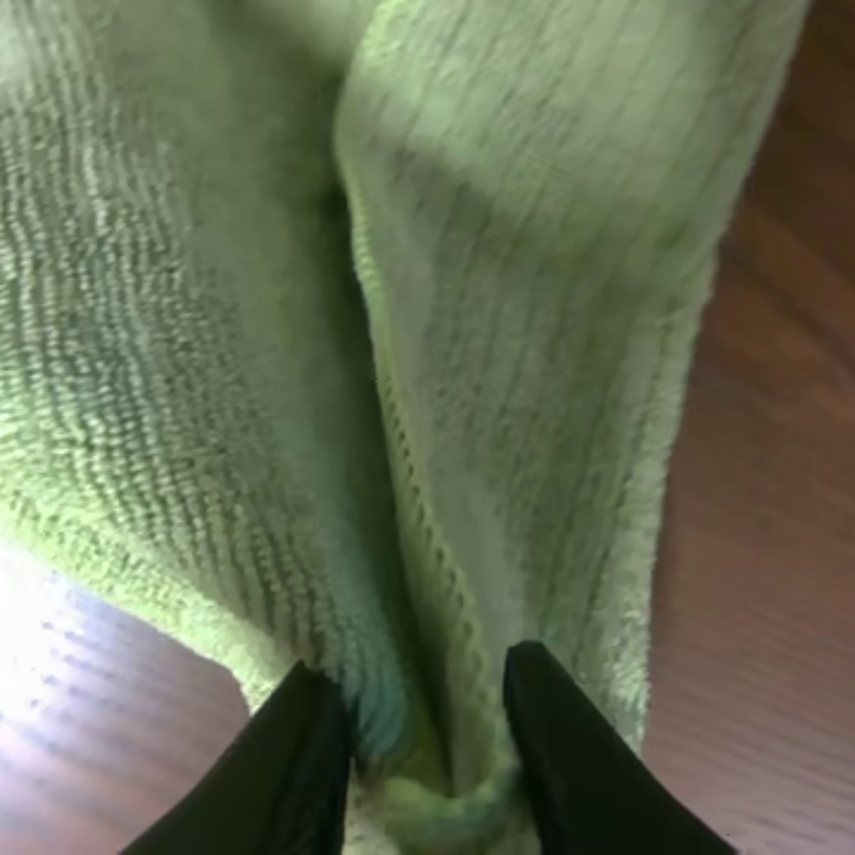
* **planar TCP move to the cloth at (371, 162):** 1cm to the left, 6cm up
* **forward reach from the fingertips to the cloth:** 7cm
